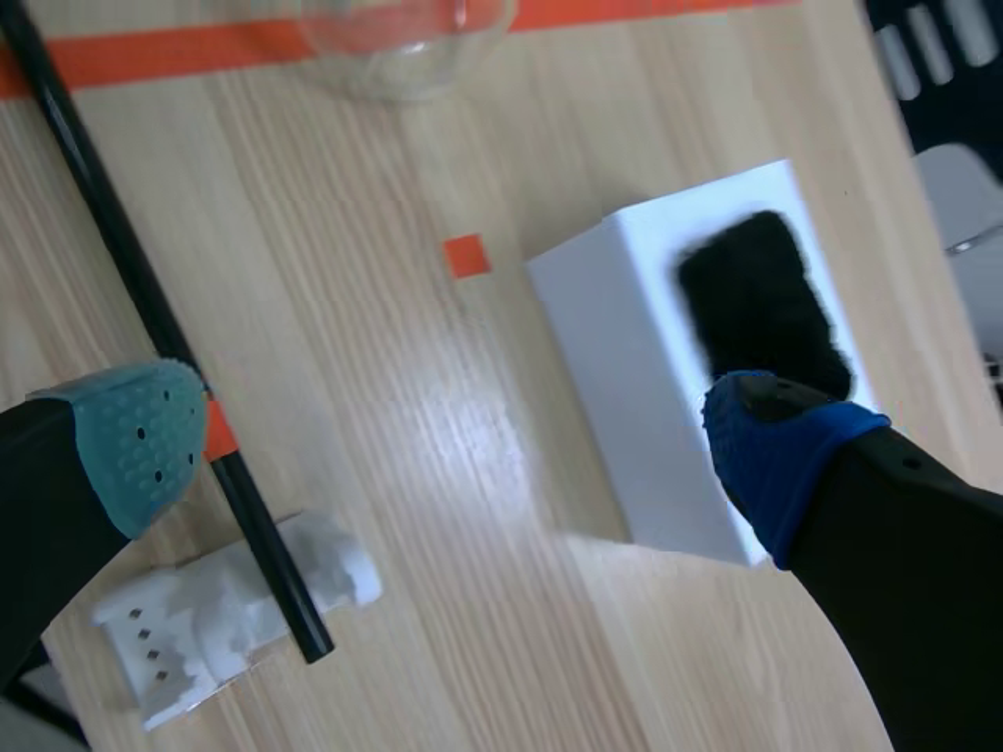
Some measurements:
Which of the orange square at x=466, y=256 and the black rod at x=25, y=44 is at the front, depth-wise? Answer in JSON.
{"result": "black rod"}
